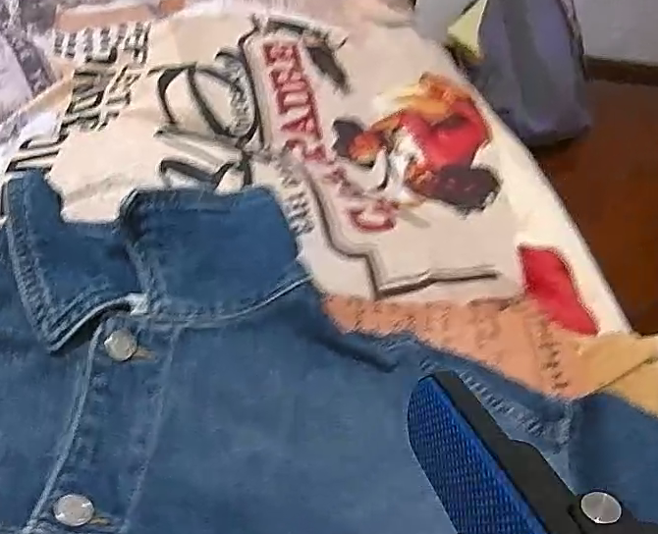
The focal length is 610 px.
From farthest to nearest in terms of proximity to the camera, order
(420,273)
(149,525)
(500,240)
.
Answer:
(500,240) > (420,273) > (149,525)

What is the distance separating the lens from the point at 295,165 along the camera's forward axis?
435 mm

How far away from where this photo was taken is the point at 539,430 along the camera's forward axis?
1.039ft

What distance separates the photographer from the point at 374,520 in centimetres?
26.7

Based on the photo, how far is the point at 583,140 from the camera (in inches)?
56.30

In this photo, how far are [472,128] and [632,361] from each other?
27.6 centimetres

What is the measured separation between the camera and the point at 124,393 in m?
0.285

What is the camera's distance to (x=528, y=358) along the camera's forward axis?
356mm

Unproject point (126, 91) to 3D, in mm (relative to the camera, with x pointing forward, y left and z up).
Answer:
(481, 170, 151)

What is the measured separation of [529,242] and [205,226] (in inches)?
11.14

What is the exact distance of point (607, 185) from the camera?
4.354 ft

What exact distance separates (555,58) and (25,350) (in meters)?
1.352

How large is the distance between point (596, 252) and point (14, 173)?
111.4 cm

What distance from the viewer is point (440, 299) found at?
383 mm

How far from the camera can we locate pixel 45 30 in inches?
21.27

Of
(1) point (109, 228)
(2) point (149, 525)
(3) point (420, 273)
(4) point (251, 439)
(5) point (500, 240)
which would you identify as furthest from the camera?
(5) point (500, 240)

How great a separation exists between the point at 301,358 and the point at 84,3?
48.7 centimetres

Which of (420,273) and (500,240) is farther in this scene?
(500,240)

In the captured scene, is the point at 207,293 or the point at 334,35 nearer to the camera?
the point at 207,293

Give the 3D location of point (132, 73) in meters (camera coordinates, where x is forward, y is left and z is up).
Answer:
(0.501, 0.172, 0.175)

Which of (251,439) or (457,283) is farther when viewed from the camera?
(457,283)

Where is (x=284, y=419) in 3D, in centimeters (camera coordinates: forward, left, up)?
(29.8, 2.0, -7.7)

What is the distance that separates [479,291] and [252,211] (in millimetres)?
161
